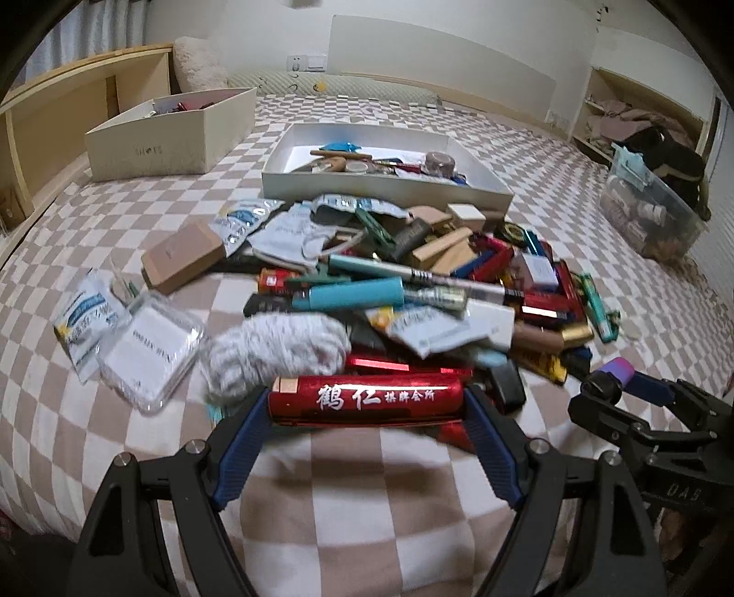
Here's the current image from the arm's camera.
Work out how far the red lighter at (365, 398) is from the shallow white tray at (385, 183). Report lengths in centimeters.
Close to 25.3 cm.
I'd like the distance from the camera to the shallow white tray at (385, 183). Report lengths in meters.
I'd say 0.286 m.
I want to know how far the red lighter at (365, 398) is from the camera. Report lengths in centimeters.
I'd say 10.5 cm.
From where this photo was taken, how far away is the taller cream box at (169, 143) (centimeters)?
The camera is 31.4 cm from the taller cream box at (169, 143).
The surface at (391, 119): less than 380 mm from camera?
No
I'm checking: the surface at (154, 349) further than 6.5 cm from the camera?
Yes
